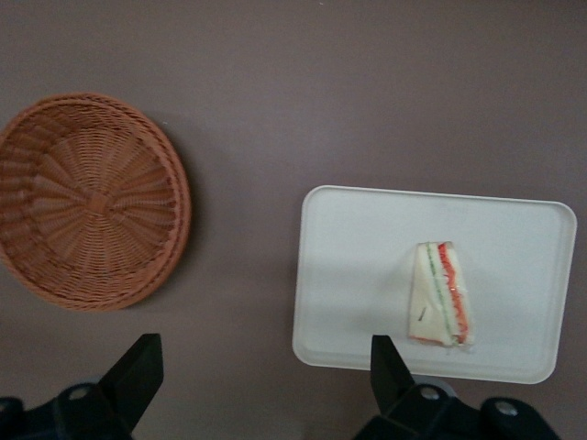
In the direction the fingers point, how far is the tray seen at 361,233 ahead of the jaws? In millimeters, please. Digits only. 346
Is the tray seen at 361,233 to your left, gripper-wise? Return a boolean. false
